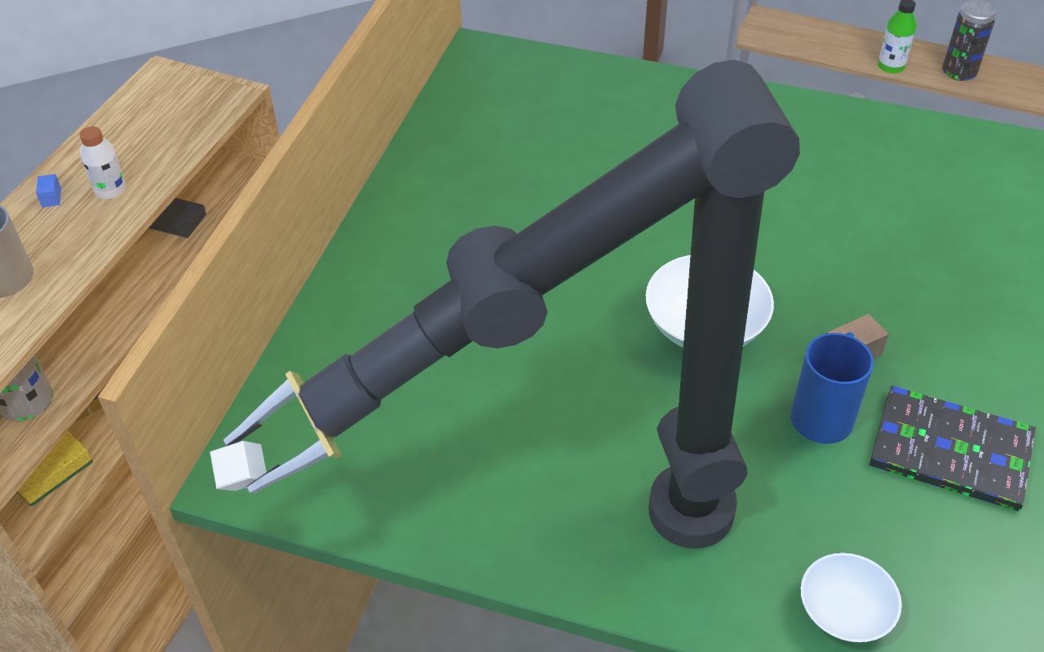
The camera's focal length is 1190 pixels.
> How far away does the bowl located at (851,597) sit from the point where this was shot? Use a full sentence.
Measured from the camera, the bowl located at (851,597) is 1.28 meters away.
> How far away does the surface at (737,462) sit from the point where this was shot? Use a full sentence.
Measured from the camera, the surface at (737,462) is 1.23 meters away.
> How far away does the book located at (954,447) sit from the point where this was shot? Use a full sentence.
Measured from the camera, the book located at (954,447) is 1.40 meters away.
> How far away does the surface at (872,588) sit from the point where this was shot? Use a full sentence.
Measured from the camera, the surface at (872,588) is 1.28 meters away.
> How far away does the cube located at (237,465) sit from the point where this was shot? Use a full sentence.
Measured from the camera, the cube located at (237,465) is 1.08 meters away.
> How far away does the mug located at (827,398) sit from the point where this was shot? Use a full sentence.
Measured from the camera, the mug located at (827,398) is 1.36 meters away.
> What depth would a depth sensor at the camera report for the surface at (800,381)? Use a full sentence.
From the lens, the surface at (800,381) is about 1.39 meters away.
